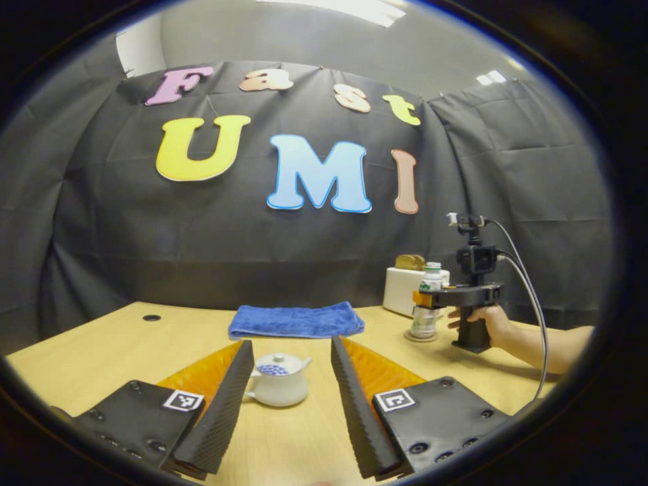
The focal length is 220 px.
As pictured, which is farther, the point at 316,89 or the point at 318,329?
the point at 316,89

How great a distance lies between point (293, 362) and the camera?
0.25 meters

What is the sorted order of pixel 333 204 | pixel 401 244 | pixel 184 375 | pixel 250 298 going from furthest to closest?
pixel 401 244 → pixel 333 204 → pixel 250 298 → pixel 184 375

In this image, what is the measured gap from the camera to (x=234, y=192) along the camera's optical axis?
65.7cm

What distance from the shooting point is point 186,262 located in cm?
60.4

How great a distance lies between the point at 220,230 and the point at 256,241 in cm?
12.9

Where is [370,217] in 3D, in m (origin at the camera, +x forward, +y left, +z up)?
(0.807, -0.181, 0.109)

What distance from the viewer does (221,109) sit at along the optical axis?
655 mm

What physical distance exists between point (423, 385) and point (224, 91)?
1136 millimetres

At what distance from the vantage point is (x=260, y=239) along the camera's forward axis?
67.8 cm

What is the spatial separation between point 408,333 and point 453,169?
946 millimetres

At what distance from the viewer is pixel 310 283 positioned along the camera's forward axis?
2.391 ft

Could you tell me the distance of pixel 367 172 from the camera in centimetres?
81.8

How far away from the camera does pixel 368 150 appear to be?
83.2 centimetres

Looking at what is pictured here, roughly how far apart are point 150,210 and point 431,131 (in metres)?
1.43

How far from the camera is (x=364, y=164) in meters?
0.82

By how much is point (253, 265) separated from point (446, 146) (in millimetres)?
1200

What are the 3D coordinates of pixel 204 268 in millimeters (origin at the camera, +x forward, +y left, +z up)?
(622, 389, -96)

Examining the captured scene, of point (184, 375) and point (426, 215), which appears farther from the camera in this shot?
point (426, 215)

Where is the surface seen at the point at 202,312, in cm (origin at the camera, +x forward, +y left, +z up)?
(59.9, 39.8, -26.7)

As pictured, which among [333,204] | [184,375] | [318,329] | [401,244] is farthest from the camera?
[401,244]

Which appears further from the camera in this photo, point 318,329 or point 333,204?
point 333,204

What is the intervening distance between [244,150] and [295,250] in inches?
17.60
